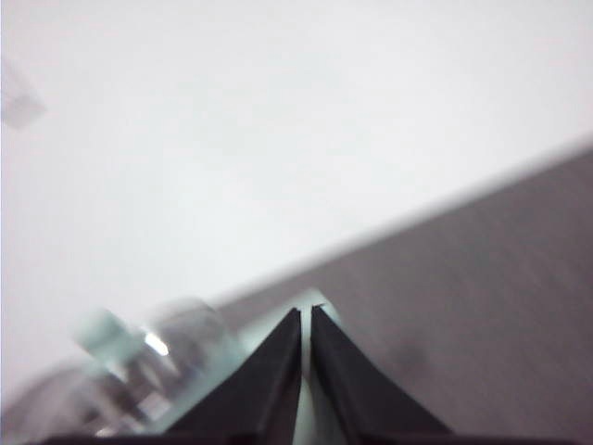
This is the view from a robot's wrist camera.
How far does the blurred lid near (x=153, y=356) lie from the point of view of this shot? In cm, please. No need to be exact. approximately 33 centimeters
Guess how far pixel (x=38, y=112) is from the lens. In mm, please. approximately 718 millimeters
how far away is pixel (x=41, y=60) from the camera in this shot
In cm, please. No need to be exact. approximately 71 centimeters
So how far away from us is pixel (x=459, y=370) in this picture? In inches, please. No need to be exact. approximately 14 inches
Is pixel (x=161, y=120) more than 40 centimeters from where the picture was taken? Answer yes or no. yes
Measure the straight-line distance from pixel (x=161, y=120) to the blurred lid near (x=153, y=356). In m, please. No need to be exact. approximately 0.50 meters
